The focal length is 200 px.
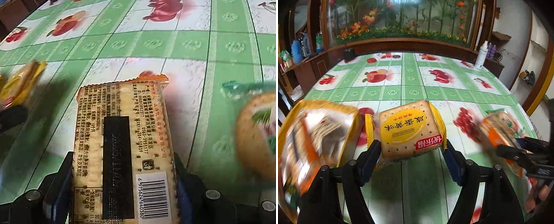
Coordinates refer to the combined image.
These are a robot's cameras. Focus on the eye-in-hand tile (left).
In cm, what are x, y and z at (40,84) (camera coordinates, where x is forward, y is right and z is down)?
(26.0, -13.7, -3.9)

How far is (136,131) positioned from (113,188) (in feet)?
0.11

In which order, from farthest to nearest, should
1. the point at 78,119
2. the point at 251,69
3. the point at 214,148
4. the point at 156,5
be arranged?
the point at 156,5
the point at 251,69
the point at 214,148
the point at 78,119

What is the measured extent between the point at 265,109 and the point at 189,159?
0.07 meters

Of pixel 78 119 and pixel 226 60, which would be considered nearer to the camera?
pixel 78 119

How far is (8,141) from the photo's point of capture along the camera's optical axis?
21.2 cm

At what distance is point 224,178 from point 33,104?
9.20 inches

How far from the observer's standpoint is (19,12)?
1.21 metres

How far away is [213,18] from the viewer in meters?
0.24

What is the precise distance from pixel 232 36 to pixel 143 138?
183mm

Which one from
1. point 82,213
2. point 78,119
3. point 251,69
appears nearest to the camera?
point 82,213

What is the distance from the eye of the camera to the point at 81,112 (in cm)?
12.2

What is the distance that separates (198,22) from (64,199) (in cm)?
25.2

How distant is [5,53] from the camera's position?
0.39 metres

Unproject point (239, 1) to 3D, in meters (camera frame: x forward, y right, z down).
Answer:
(0.249, 0.161, -0.168)

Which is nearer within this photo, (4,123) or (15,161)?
(4,123)

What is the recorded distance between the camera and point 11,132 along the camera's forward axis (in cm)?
22.0

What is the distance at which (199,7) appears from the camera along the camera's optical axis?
0.858 ft

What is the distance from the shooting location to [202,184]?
8.7cm

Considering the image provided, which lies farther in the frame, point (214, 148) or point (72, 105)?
point (72, 105)

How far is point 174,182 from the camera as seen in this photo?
3.63 inches

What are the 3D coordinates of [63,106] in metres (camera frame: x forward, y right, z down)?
(0.218, -0.085, -0.006)

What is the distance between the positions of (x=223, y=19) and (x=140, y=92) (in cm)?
19.0
